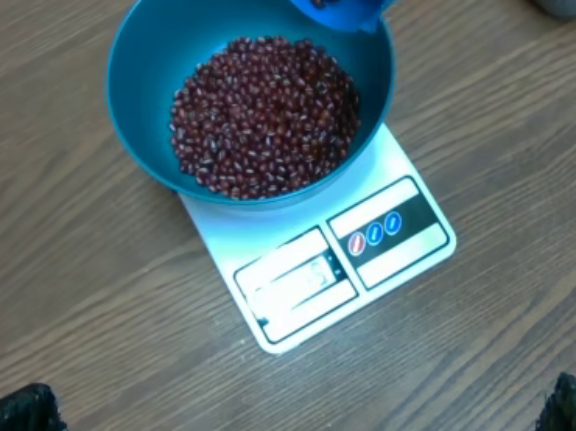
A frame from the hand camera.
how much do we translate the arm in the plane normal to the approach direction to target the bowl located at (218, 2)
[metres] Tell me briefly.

Approximately 0.060 m left and 0.065 m up.

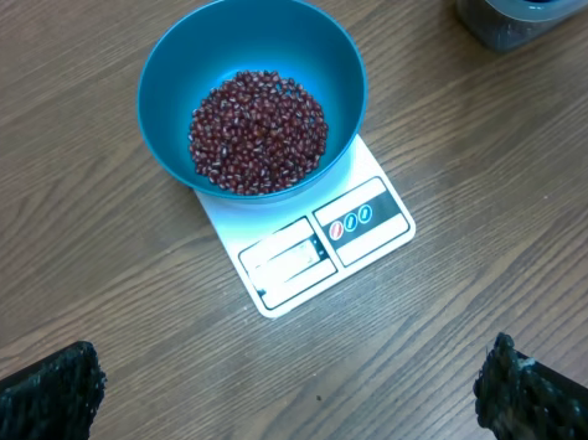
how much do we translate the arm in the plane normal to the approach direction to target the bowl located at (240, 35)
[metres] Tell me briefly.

Approximately 0.049 m left and 0.066 m up.

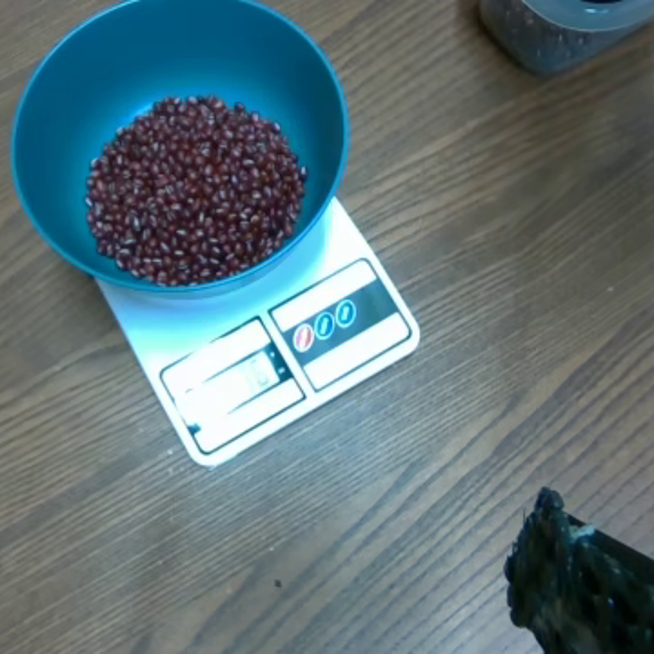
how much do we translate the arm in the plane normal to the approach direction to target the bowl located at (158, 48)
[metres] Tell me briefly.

Approximately 0.050 m left and 0.068 m up.

